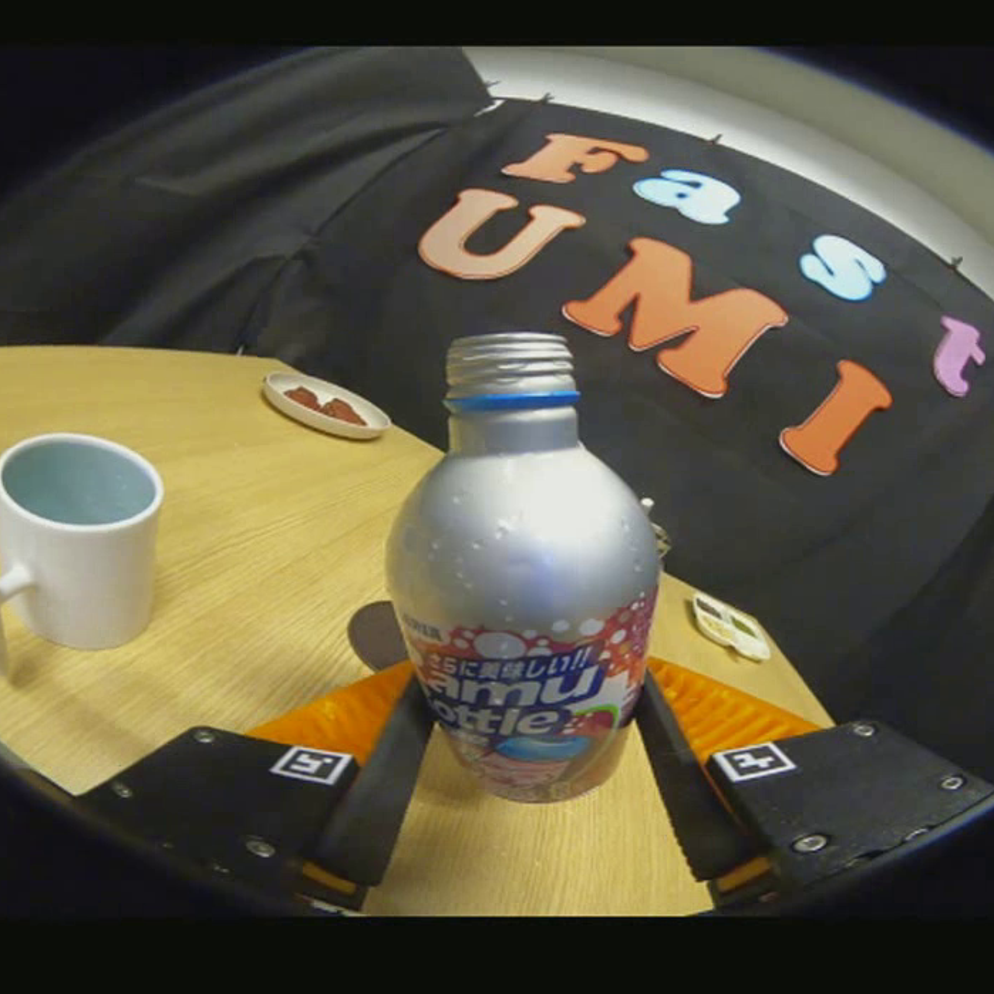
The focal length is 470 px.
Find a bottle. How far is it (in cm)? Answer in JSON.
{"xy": [524, 551], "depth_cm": 9.0}
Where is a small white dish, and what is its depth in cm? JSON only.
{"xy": [340, 427], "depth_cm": 59.1}
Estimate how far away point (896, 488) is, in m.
0.734
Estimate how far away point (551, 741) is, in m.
0.108
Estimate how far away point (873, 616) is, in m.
0.795
